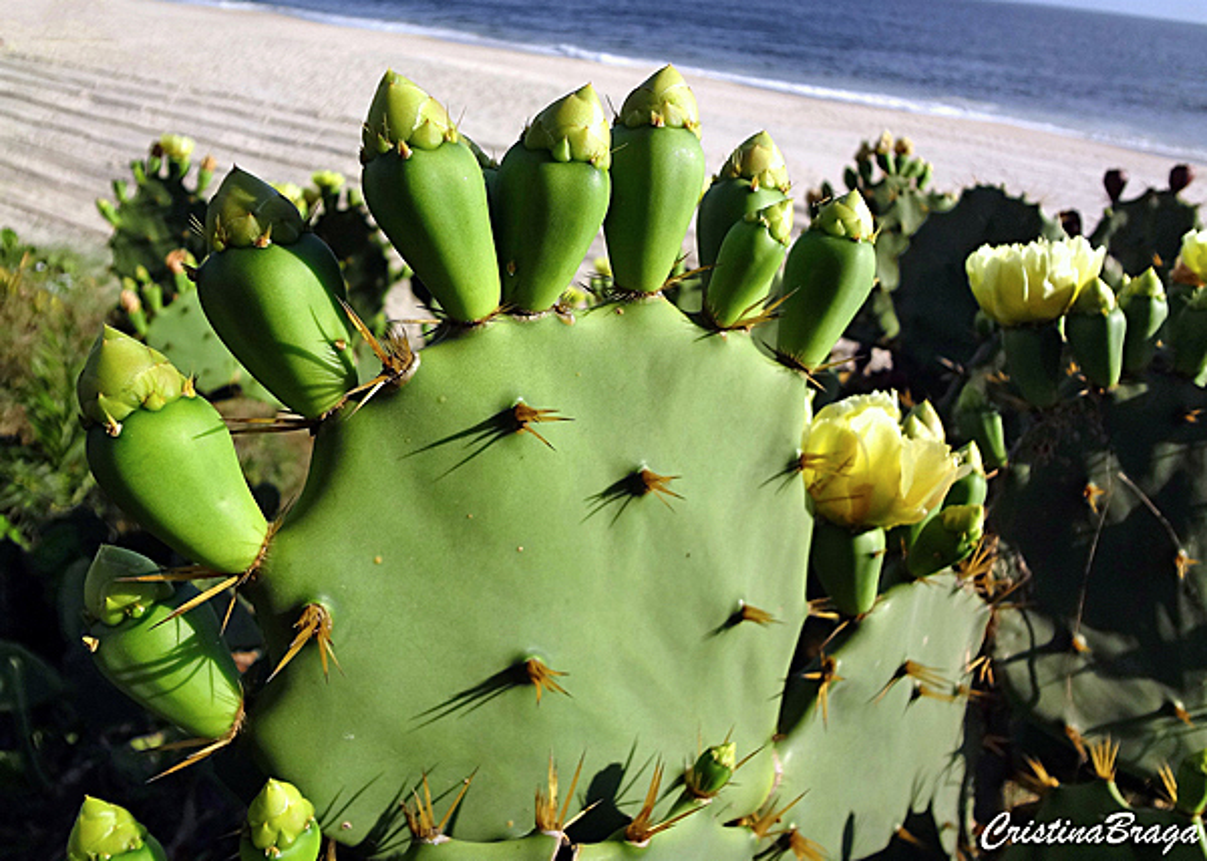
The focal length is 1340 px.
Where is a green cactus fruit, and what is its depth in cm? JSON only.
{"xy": [431, 198], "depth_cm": 38.0}
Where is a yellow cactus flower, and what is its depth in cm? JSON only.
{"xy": [874, 465], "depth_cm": 45.0}
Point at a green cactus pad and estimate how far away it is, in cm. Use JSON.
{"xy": [538, 574], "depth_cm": 41.8}
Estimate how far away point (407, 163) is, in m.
0.38
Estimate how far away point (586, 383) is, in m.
0.43
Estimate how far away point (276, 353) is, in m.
0.38
